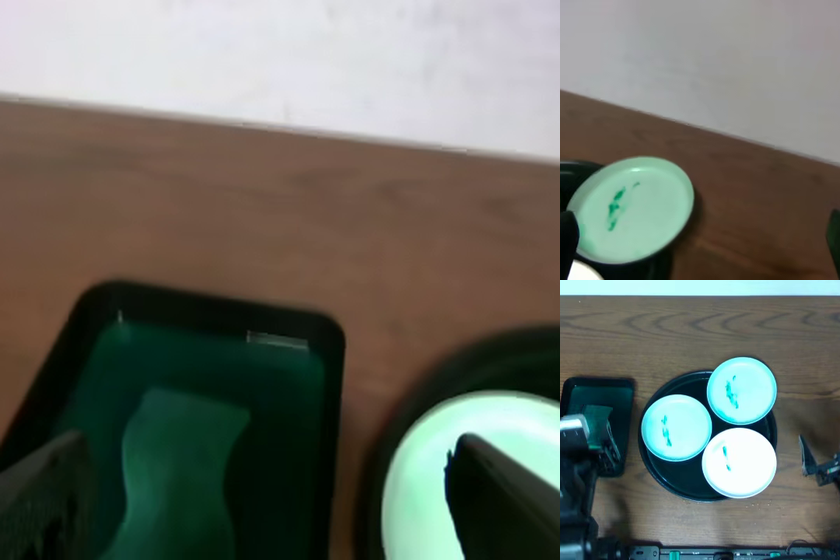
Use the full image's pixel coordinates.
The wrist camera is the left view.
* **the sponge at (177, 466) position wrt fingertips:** 0.055 m left, 0.154 m down, 0.146 m forward.
